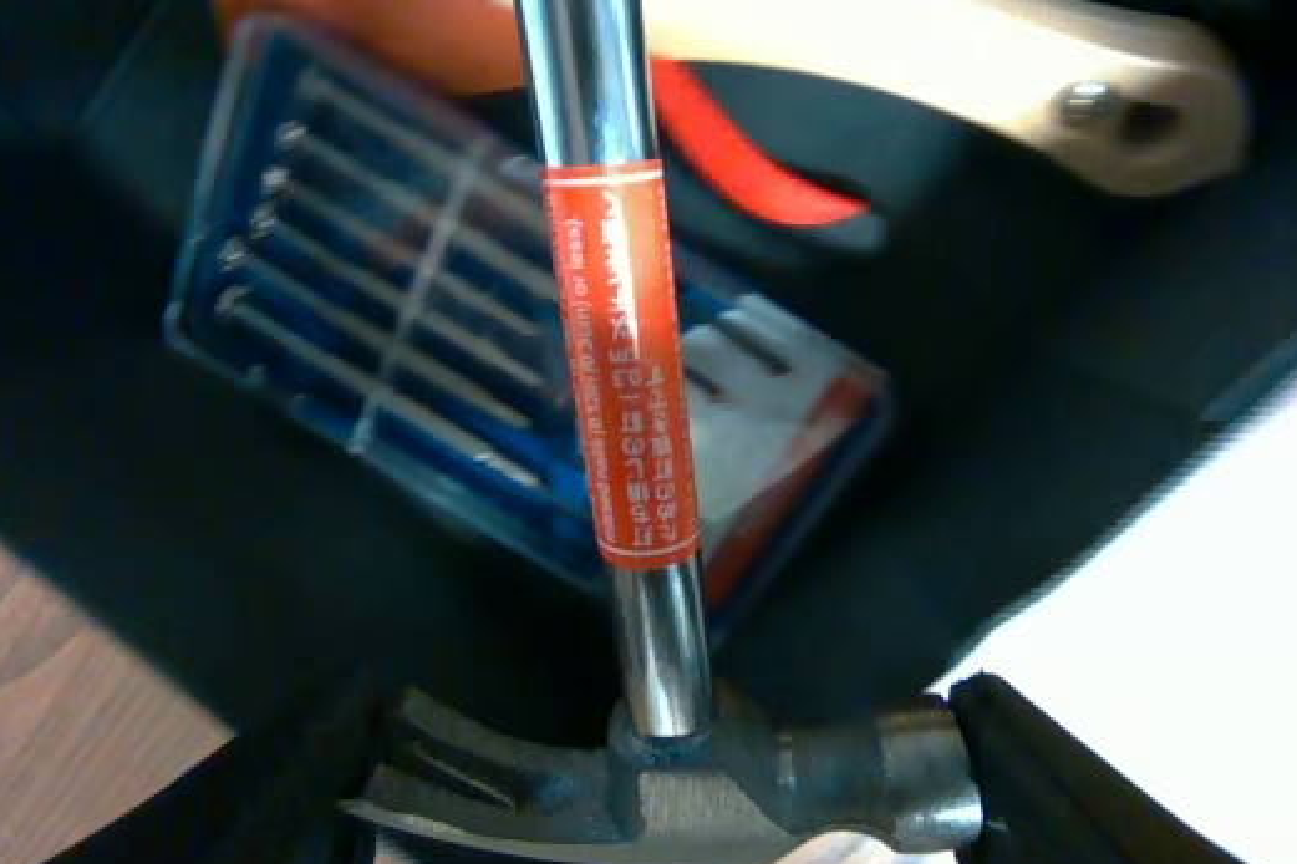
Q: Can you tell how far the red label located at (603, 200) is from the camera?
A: 6.7 centimetres
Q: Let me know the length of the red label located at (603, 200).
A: 3.7 centimetres
